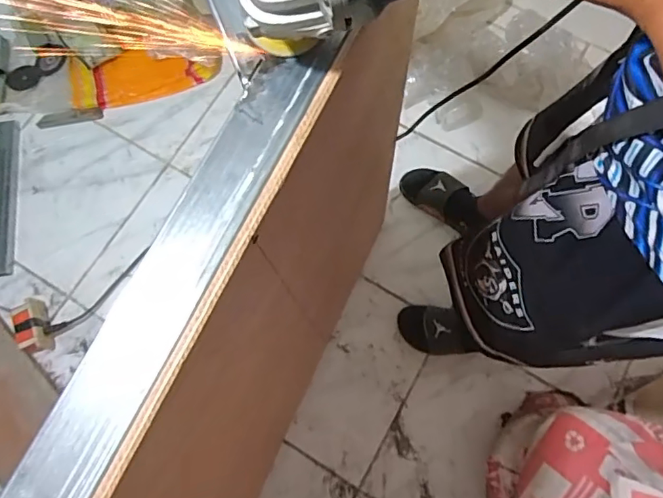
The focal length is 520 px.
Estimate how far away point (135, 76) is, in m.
1.294
